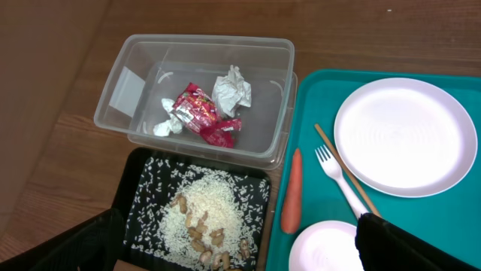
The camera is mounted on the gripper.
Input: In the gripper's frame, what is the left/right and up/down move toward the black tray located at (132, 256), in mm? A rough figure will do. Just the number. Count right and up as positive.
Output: (-191, -305)
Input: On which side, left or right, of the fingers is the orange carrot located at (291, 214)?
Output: right
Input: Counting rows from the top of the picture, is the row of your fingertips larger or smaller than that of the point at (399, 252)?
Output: smaller
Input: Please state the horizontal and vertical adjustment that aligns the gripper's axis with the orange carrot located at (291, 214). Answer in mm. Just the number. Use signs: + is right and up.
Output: (74, -190)
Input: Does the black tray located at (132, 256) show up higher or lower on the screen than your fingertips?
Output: lower
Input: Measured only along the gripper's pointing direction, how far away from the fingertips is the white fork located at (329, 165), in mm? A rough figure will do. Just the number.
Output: 255
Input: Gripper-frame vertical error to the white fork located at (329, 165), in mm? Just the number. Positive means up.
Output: -138
